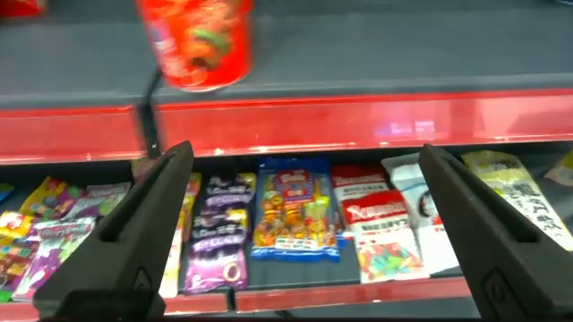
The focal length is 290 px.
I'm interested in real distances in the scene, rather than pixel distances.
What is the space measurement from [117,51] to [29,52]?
7.9 centimetres

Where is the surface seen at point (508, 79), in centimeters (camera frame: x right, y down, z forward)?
(16.4, -6.5, 21.2)

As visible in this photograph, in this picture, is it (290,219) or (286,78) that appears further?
(290,219)

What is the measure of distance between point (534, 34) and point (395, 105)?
0.173m

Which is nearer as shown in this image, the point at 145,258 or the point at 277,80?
the point at 145,258

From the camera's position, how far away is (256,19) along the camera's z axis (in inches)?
11.53

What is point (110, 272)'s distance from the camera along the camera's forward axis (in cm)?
6.9

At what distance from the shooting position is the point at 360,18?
293 mm

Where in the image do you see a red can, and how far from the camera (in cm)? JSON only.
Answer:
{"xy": [199, 45], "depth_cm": 18.6}

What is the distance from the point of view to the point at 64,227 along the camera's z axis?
1.886 ft

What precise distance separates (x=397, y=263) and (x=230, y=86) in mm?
463

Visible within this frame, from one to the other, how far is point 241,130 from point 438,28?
0.708ft

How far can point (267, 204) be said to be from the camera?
0.587 meters

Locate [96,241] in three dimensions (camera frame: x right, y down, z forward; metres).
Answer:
(-0.050, 0.019, 0.078)

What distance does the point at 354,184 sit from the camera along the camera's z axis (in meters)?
0.637

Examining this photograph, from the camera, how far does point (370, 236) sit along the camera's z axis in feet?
1.784

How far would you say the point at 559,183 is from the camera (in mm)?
657

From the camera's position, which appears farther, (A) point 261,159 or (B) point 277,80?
(A) point 261,159
